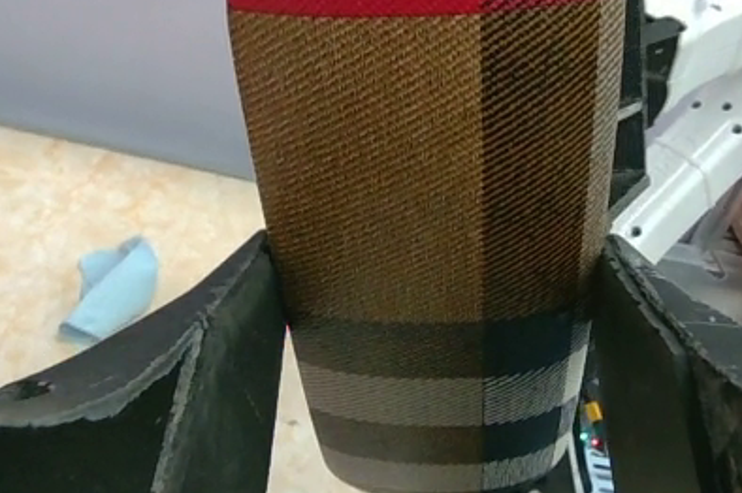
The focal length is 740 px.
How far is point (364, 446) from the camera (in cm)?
14.4
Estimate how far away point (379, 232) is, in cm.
11.9
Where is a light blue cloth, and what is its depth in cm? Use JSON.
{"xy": [117, 277], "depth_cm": 55.2}
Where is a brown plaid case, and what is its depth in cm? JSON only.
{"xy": [426, 0], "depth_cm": 10.1}
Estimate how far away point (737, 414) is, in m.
0.074
